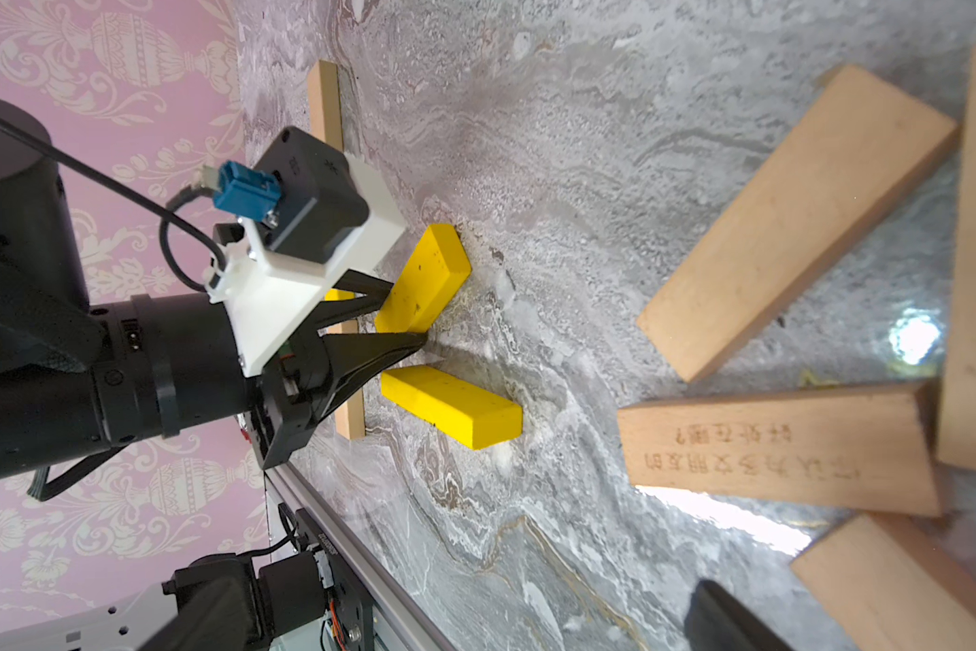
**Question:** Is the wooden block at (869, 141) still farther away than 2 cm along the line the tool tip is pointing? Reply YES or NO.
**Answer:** YES

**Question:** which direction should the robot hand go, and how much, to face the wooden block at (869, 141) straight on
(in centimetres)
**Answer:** 9 cm right, then 8 cm up

